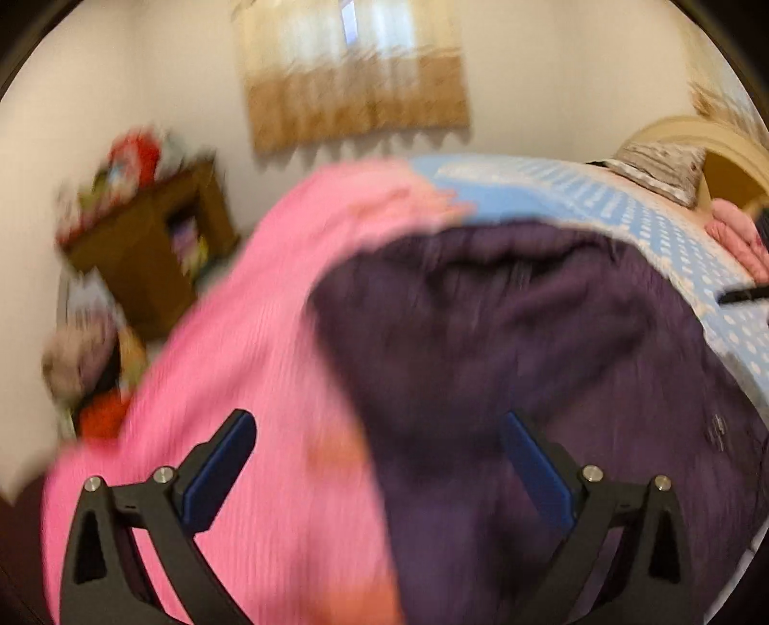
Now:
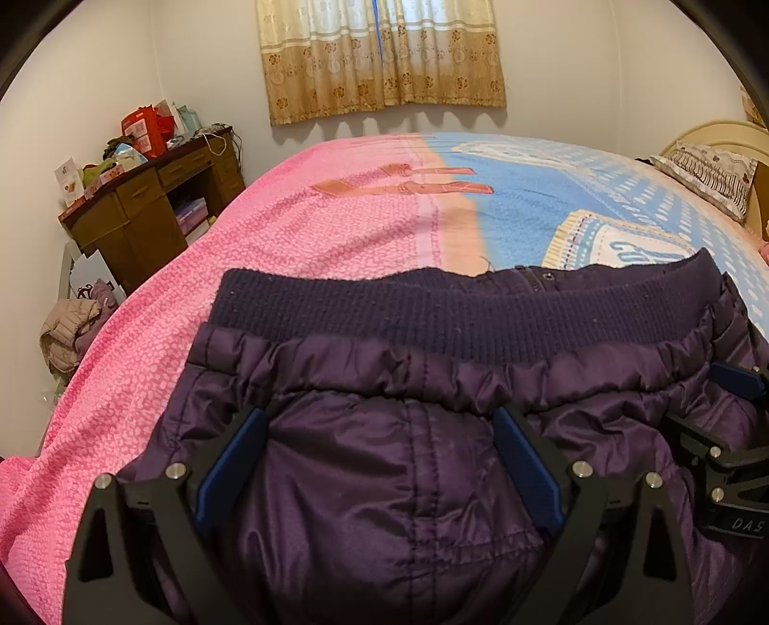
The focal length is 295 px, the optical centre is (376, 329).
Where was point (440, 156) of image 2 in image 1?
[427, 181]
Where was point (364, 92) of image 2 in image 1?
[340, 119]
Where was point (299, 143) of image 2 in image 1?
[281, 170]
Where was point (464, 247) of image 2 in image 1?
hidden
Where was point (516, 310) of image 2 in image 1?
[512, 273]
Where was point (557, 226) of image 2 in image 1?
hidden
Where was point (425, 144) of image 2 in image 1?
[409, 170]
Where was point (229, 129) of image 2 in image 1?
[214, 157]
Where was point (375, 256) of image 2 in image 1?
hidden
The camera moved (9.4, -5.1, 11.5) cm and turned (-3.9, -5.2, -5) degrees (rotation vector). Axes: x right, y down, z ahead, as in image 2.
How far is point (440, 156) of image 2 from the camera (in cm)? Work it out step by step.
Same point in image 1: (427, 181)
Lens distortion: too large to triangulate
Estimated depth ≈ 55.5 cm
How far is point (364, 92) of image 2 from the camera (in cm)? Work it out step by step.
Same point in image 1: (340, 119)
Lens distortion: too large to triangulate
Estimated depth ≈ 124.8 cm
